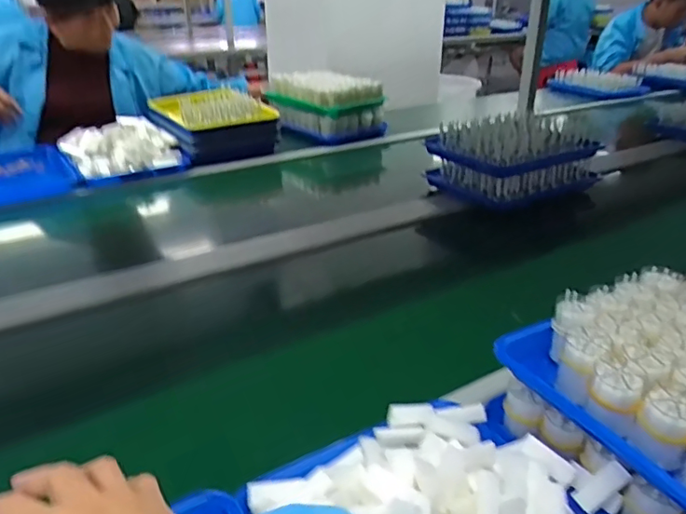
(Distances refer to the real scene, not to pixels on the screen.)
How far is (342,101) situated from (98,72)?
645 mm

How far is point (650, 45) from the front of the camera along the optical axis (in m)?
2.270

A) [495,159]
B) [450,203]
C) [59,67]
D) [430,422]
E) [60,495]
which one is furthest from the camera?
[59,67]

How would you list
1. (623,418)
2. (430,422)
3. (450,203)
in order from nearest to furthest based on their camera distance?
1. (623,418)
2. (430,422)
3. (450,203)

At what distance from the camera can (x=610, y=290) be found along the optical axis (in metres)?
0.543

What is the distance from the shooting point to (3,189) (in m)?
1.160

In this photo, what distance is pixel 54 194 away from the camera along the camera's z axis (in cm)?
114.4

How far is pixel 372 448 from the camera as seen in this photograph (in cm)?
46.8

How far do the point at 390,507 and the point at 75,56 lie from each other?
144.7cm

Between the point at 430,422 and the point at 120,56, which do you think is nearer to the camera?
the point at 430,422

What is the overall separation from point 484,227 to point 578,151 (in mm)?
234

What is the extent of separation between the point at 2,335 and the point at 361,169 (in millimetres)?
1046

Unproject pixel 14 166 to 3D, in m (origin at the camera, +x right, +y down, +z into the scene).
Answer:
(-0.732, -0.202, 1.230)

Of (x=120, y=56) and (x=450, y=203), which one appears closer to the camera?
(x=450, y=203)

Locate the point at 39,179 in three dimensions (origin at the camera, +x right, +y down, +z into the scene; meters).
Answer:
(-0.659, -0.169, 1.200)

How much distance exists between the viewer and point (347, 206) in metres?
1.555

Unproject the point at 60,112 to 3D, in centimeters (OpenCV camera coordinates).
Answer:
(-71.1, -36.4, 138.8)

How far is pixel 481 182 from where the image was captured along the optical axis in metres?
1.064

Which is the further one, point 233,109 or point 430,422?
point 233,109

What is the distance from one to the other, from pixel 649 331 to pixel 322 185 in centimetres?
110.2

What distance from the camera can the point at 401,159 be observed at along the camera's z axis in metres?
1.555

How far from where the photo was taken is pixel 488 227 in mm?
1143

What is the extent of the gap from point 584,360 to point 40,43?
1.448m
